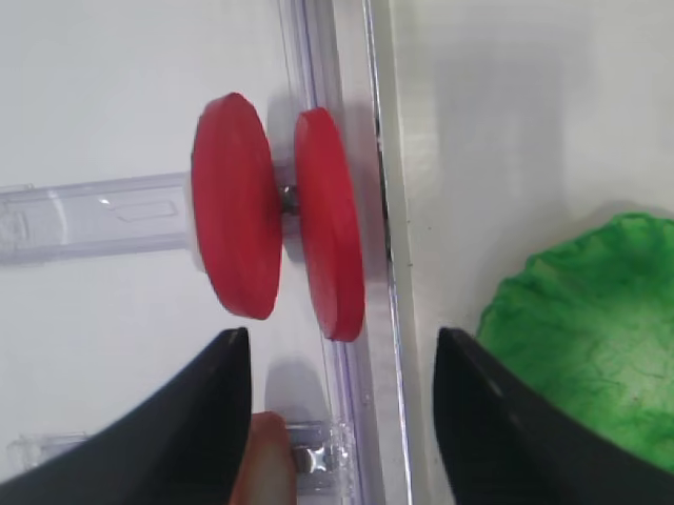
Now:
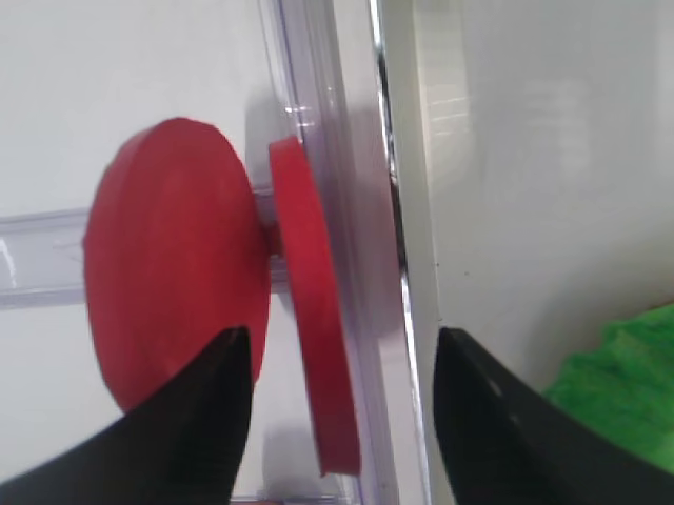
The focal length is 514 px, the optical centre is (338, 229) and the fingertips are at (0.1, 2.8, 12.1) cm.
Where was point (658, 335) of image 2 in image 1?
[564, 262]
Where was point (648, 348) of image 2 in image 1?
[557, 274]
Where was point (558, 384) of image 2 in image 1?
[495, 300]
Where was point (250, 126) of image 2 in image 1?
[270, 117]
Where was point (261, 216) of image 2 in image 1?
[277, 184]
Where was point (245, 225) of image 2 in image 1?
[268, 189]
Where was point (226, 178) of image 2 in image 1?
[259, 149]
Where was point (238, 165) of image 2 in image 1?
[265, 141]
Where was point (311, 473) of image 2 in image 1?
[305, 402]
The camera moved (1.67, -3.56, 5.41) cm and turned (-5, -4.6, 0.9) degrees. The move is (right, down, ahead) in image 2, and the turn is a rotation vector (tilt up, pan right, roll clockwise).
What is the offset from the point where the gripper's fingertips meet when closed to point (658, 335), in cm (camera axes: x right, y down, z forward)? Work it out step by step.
Match in image 1: (564, 262)
Lens distortion: small
Without the rotation = (564, 262) rotated by (5, 4.6, -0.9) degrees = (615, 213)
Disparity in y = 213 - 335 = -122 px
Pixels from centre = 213 - 229 = -16 px
Depth = (focal length · move down - pixels from centre · move ahead) / disparity = (514 · (-3.56) - (-16) · 5.41) / (-122) = (-1829.84 - (-86.56)) / (-122) = -1743.28 / (-122) = 14.3 cm
Right of the camera = (x - centre x) · depth / focal length = (658 - 338) · 14.3 / 514 = 8.9 cm
Down from the camera = (y - centre y) · depth / focal length = (335 - 229) · 14.3 / 514 = 2.9 cm
From the fingertips = (right, down, depth) - fingertips = (8.9, 2.9, 14.3) - (0.1, 2.8, 12.1) = (8.8, 0.1, 2.2) cm
Between the fingers? no
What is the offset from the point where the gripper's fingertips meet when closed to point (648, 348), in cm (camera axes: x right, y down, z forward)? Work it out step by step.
Match in image 1: (557, 274)
Lens distortion: small
Without the rotation = (557, 274) rotated by (5, 4.6, -0.9) degrees = (607, 226)
Disparity in y = 226 - 348 = -122 px
Pixels from centre = 226 - 229 = -3 px
Depth = (focal length · move down - pixels from centre · move ahead) / disparity = (514 · (-3.56) - (-3) · 5.41) / (-122) = (-1829.84 - (-16.23)) / (-122) = -1813.61 / (-122) = 14.9 cm
Right of the camera = (x - centre x) · depth / focal length = (648 - 338) · 14.9 / 514 = 9.0 cm
Down from the camera = (y - centre y) · depth / focal length = (348 - 229) · 14.9 / 514 = 3.4 cm
From the fingertips = (right, down, depth) - fingertips = (9.0, 3.4, 14.9) - (0.1, 2.8, 12.1) = (8.9, 0.6, 2.8) cm
Between the fingers? no
